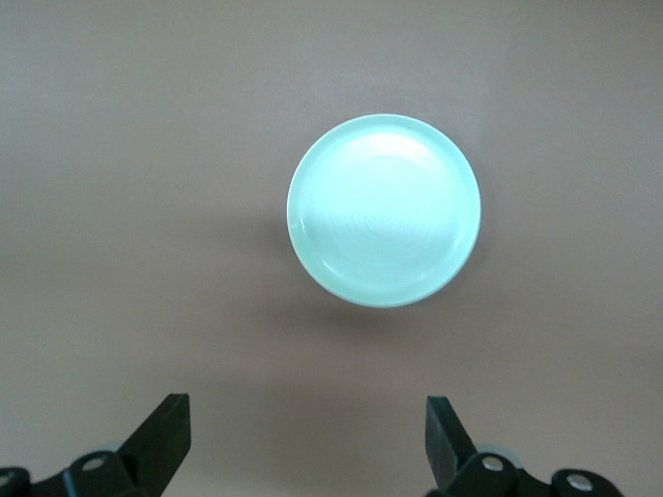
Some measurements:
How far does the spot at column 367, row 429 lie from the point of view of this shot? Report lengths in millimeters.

I'd estimate 449 mm.

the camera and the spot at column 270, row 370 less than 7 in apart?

No

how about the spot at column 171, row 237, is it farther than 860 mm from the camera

No

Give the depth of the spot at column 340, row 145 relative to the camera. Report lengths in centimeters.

Maybe 38.7 cm.

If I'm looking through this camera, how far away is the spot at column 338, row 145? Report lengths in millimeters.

Close to 387 mm.

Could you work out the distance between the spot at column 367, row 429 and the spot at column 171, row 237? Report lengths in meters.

Close to 0.300 m.

